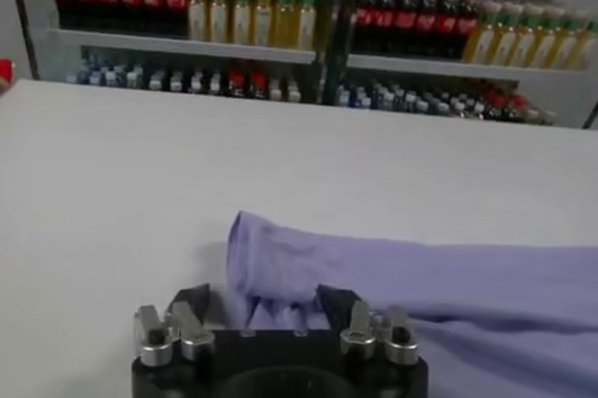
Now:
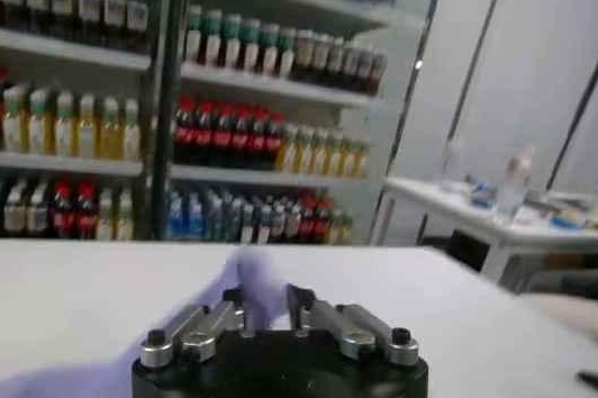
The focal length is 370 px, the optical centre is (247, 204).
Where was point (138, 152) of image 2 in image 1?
[313, 38]
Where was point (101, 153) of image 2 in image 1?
[275, 39]
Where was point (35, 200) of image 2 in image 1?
[213, 89]
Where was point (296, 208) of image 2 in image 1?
[479, 106]
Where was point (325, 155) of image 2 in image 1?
[533, 38]
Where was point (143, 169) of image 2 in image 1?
[315, 57]
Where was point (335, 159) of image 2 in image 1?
[546, 43]
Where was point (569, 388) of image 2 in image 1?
out of view
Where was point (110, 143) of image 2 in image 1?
[285, 28]
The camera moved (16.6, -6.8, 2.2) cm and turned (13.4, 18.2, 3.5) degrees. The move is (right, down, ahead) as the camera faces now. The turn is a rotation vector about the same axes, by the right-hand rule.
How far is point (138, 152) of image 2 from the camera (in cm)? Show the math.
Match in image 1: (313, 38)
Lens distortion: small
Without the rotation = (313, 38) rotated by (-13.4, -18.2, -3.5) degrees = (186, 134)
Shift in x = 186 - 138 = 48 px
Pixels from centre = 186 - 247 = -61 px
Depth = (focal length * move right - pixels from centre * move ahead) / shift = (370 * 16.6 - (-61) * 2.2) / 48 = (6142 - (-134.2)) / 48 = 6276.2 / 48 = 130.8 cm
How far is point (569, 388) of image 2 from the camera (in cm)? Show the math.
Match in image 1: out of view, so can't triangulate
Depth by eye: about 45.1 cm
